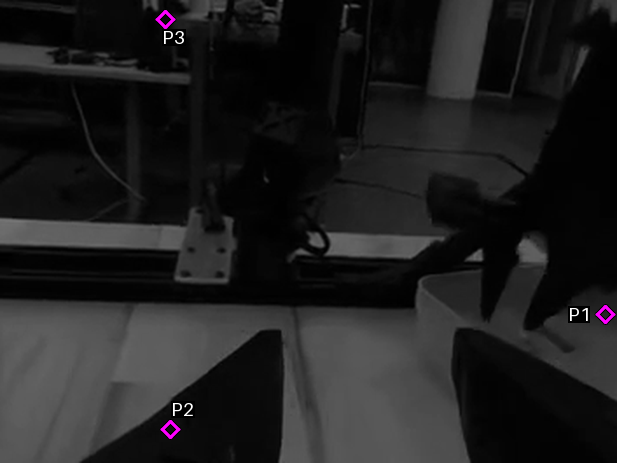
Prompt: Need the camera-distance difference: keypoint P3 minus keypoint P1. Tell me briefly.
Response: 185.3 cm behind.

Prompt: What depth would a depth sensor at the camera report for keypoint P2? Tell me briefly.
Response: Estimated at 6.6 cm.

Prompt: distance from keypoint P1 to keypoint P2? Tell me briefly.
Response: I get 51.0 cm.

